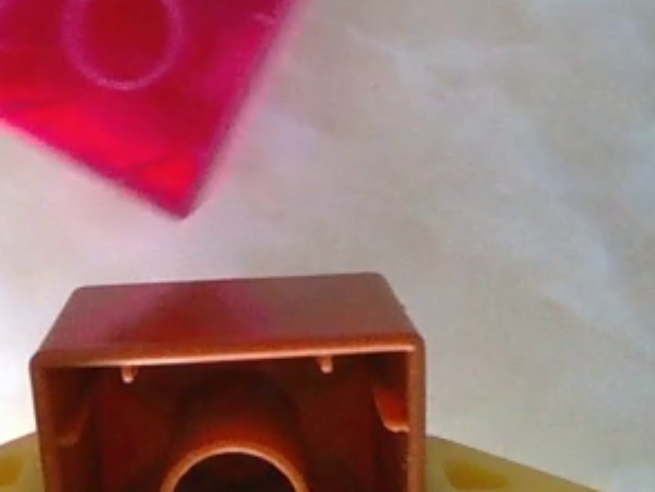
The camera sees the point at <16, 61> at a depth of 9 centimeters.
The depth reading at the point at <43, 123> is 9 centimeters.
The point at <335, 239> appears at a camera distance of 12 centimeters.
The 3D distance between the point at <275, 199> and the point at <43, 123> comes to 4 centimeters.
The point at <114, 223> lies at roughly 12 centimeters from the camera.
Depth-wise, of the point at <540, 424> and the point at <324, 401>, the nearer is the point at <324, 401>.
